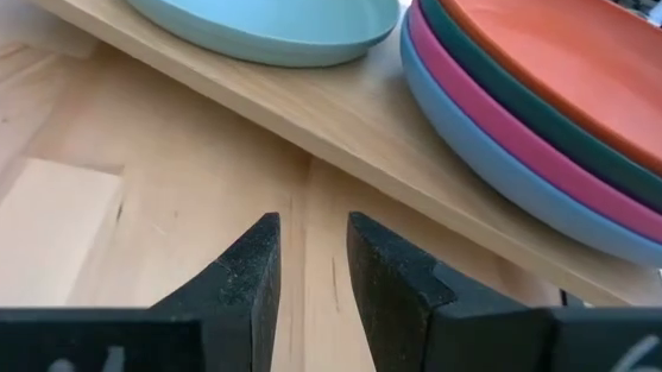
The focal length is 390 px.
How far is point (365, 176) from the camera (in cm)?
17.7
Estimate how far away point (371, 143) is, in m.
0.180
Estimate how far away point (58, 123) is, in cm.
19.9
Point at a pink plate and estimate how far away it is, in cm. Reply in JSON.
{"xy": [530, 150], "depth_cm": 13.7}
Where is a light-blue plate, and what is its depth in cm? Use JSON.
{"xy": [290, 5], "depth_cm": 25.1}
